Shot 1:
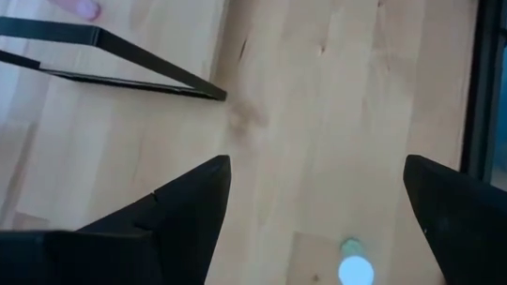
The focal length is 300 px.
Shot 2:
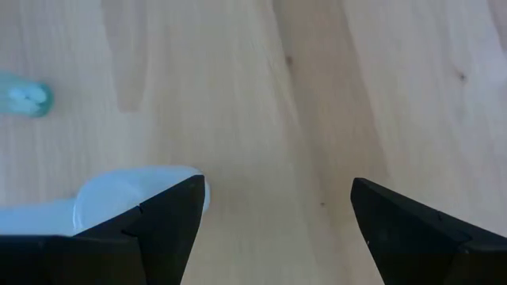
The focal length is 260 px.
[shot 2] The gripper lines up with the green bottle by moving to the left.
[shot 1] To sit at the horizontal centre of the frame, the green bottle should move left.
